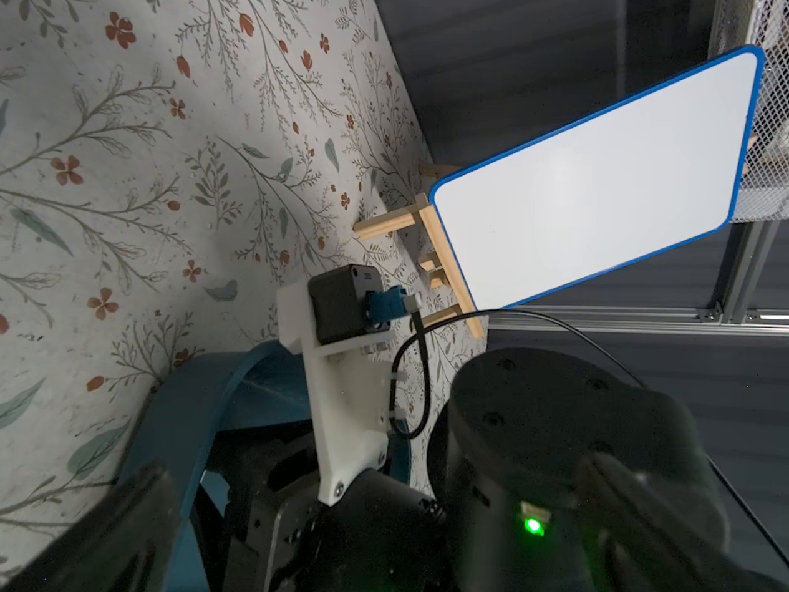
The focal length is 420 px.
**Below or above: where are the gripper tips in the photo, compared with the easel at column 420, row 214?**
below

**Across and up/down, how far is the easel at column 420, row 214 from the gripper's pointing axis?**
4.7 cm right and 6.8 cm down

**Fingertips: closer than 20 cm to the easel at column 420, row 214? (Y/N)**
N

